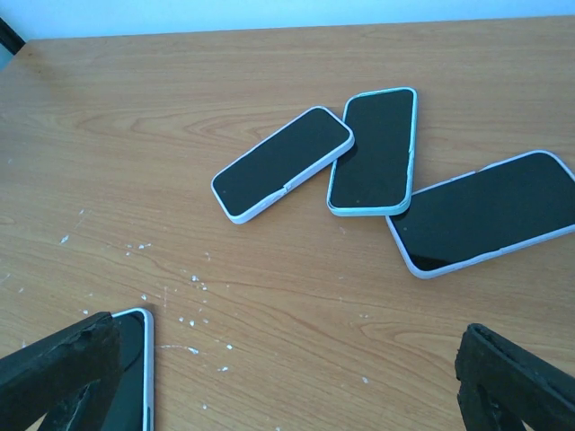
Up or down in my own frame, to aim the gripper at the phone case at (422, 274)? Down.
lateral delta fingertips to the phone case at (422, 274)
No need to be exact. 105 millimeters to the right.
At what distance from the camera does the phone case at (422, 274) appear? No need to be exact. About 280 millimeters.
